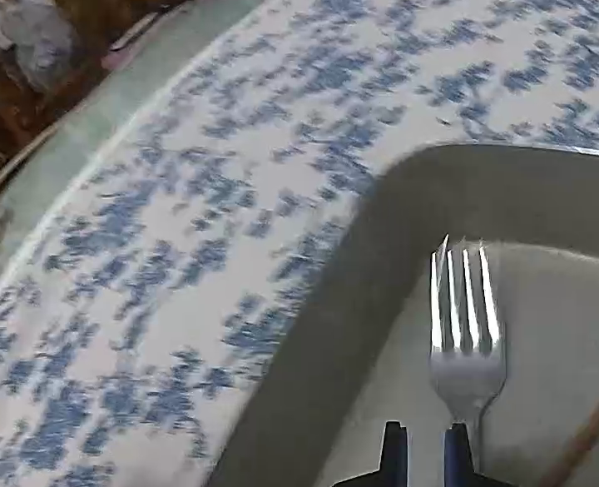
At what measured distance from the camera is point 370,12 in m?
0.448

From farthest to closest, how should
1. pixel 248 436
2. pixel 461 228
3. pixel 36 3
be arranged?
pixel 36 3, pixel 461 228, pixel 248 436

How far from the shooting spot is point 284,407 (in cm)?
15.7

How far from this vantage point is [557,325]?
0.165 meters

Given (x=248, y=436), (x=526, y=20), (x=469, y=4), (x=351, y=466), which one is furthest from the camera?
(x=469, y=4)

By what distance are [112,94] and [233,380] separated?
1.940 feet

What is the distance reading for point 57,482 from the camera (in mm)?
243

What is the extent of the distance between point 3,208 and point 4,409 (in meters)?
0.408

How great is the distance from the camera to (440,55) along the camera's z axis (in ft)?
1.106

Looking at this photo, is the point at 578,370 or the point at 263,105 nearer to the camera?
the point at 578,370

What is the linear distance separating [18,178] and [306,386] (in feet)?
2.230

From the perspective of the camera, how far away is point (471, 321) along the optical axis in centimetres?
17.5

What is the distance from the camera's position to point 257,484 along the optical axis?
14.9 cm

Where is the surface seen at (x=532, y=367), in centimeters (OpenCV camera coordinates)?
(8.0, 4.2, 16.1)

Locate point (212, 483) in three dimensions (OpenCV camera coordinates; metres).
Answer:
(-0.028, 0.067, 0.135)

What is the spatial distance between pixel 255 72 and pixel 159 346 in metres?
0.287

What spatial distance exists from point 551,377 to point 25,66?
1862 mm

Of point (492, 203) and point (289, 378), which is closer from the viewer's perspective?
point (289, 378)

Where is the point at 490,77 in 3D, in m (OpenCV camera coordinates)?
(0.113, -0.107, 0.293)

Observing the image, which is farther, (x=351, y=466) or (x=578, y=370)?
(x=351, y=466)

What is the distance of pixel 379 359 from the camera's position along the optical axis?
194 mm

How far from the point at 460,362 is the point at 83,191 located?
416 millimetres

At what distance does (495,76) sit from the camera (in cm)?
29.2
